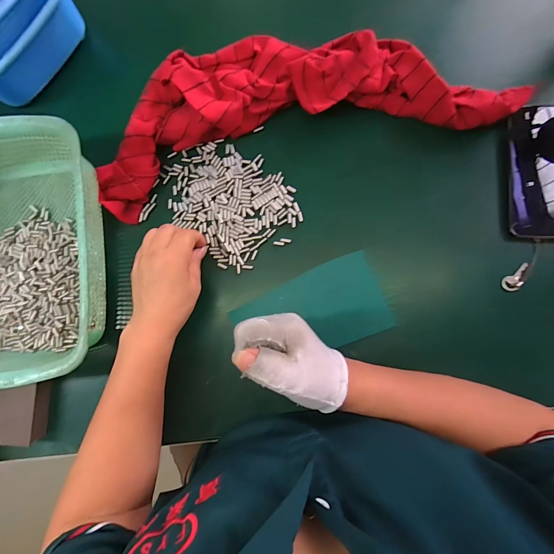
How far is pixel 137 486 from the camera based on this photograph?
0.326m

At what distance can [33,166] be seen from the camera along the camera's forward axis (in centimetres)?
43.8

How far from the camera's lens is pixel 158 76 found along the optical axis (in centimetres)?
38.7

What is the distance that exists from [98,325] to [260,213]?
0.246 m

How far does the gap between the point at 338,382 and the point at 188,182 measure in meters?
0.316

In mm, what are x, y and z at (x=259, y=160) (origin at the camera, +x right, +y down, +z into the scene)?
(-23, -154, 415)

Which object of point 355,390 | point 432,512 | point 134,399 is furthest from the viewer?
point 134,399

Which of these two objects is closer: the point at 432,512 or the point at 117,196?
the point at 432,512

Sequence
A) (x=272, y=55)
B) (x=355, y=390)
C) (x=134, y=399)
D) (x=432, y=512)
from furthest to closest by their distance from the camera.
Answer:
(x=272, y=55) → (x=134, y=399) → (x=355, y=390) → (x=432, y=512)

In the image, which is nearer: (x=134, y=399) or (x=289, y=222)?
(x=134, y=399)

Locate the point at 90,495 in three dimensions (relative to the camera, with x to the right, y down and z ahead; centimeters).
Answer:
(-17.8, 20.8, 30.0)

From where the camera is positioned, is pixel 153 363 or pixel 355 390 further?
pixel 153 363

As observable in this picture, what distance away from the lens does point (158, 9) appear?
1.889 feet

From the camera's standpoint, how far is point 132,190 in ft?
1.348

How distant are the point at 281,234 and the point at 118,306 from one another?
0.242 metres

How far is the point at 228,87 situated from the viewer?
396 millimetres

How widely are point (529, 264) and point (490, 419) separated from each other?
0.625 ft

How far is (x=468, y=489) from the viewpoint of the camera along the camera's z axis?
0.223 metres

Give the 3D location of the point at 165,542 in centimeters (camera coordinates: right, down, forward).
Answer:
(-7.2, 17.2, 20.4)

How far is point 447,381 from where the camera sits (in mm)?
321

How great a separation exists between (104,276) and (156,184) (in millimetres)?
139

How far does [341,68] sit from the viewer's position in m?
0.380

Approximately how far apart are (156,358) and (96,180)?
24.8 centimetres
